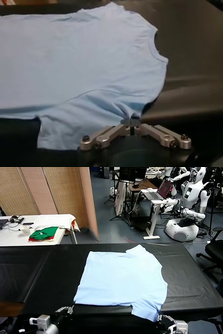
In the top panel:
**At what distance from the camera does the shirt at x=68, y=59 appear? Answer in cm. Round it.**
38 centimetres

**At what distance from the camera does the point at x=7, y=156 appear? Answer in cm. Round it.**
25 centimetres

**At what distance from the camera does the point at x=31, y=136 appear? Answer in cm. Round it.**
25 centimetres

**At what distance from the camera does the point at x=159, y=110 appear? Answer in cm. Round it.**
26 centimetres

**At what distance from the camera does the point at x=51, y=13 appear? Answer in cm. Round it.**
58 centimetres

